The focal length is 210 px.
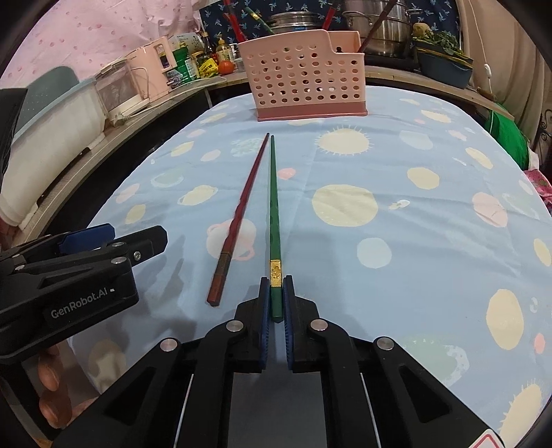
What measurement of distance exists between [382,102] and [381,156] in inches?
8.85

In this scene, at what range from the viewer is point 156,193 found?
0.240m

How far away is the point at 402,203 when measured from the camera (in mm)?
154

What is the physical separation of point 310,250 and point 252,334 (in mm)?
81

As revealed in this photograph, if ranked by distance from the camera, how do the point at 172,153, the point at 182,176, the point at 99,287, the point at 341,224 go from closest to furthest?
the point at 99,287, the point at 341,224, the point at 182,176, the point at 172,153

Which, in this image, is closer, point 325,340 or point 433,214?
point 325,340

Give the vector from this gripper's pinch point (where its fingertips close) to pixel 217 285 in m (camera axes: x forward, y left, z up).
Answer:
(0.007, 0.041, 0.000)

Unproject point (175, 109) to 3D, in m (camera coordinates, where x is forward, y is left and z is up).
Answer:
(0.561, 0.334, 0.401)

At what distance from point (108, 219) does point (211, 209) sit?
0.184 m

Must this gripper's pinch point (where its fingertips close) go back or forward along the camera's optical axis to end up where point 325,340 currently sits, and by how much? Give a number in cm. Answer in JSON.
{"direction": "back", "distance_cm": 6.2}

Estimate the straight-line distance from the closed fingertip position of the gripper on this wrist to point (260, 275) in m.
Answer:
0.017

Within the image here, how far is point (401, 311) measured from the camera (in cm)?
10.3

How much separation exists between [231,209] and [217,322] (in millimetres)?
102

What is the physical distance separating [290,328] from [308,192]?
13.0 cm

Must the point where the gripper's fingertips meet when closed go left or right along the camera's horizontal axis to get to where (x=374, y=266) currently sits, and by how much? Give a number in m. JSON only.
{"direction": "right", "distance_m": 0.061}

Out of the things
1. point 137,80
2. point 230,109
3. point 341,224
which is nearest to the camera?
point 341,224

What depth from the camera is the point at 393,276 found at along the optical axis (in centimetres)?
11.9

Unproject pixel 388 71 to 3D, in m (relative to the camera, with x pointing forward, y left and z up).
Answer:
(0.475, -0.361, 0.519)

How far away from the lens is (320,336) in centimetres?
7.0

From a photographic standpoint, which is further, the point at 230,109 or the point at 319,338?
the point at 230,109

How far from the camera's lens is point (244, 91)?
0.646m

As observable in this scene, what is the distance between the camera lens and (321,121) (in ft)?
0.912

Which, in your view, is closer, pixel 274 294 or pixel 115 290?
pixel 115 290

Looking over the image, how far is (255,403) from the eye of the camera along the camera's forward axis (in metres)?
0.086

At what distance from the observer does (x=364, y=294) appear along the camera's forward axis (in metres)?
0.116

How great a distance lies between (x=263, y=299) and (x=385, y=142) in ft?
0.745

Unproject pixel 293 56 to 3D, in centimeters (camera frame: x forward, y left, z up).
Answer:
(22.9, -2.3, 25.0)
